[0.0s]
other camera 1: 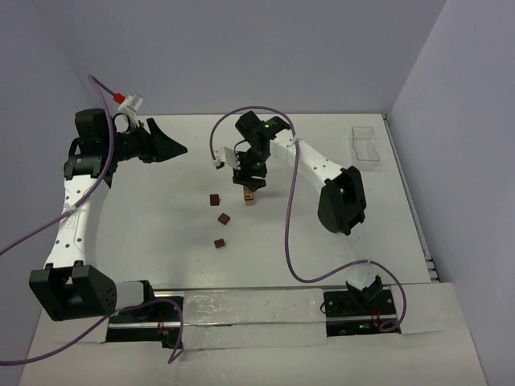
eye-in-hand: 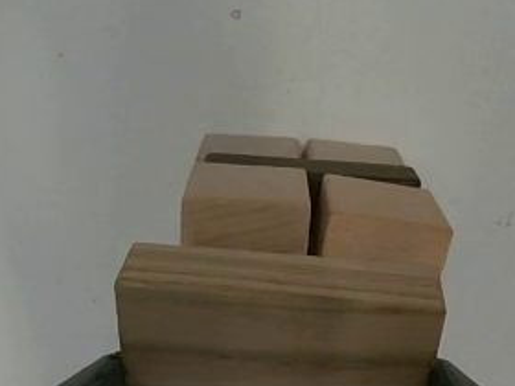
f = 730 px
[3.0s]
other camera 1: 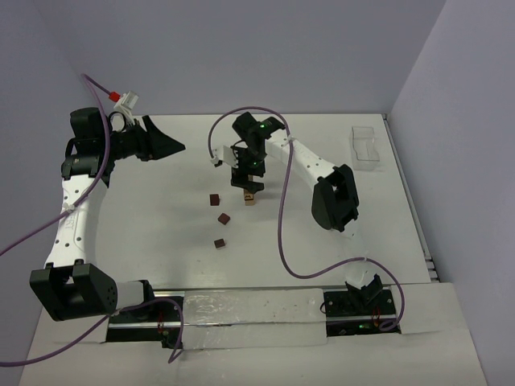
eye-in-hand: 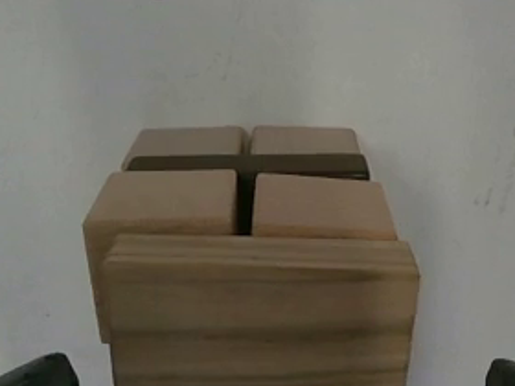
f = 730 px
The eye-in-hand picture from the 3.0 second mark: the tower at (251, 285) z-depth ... 136 mm
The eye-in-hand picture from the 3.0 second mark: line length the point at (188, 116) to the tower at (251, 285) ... 90 mm
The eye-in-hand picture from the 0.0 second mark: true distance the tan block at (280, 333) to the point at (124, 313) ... 29 mm
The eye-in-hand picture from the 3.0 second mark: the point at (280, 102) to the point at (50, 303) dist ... 102 mm
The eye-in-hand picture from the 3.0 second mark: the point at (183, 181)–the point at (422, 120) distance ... 81 mm
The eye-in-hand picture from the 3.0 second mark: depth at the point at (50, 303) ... 240 mm
